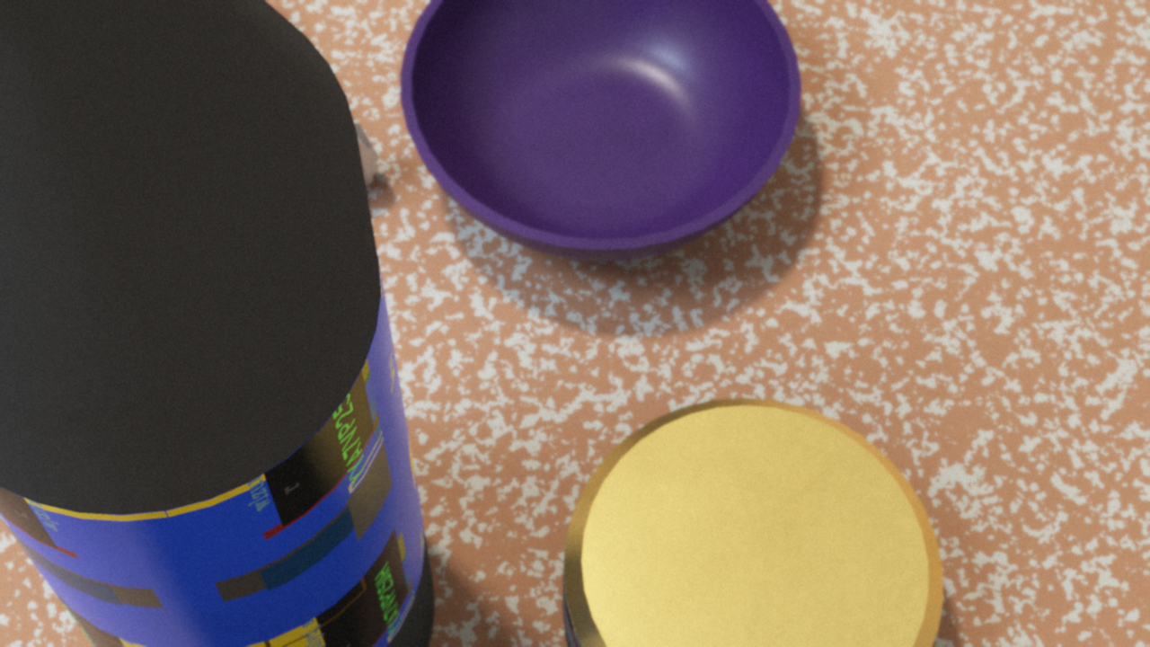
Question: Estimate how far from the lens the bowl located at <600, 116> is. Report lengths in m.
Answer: about 0.475 m

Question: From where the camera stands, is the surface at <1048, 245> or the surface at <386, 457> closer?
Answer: the surface at <386, 457>

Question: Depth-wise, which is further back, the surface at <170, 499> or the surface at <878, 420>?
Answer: the surface at <878, 420>

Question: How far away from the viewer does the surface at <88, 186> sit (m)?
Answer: about 0.207 m

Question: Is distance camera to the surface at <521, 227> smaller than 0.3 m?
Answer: no

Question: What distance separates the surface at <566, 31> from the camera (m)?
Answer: about 0.483 m

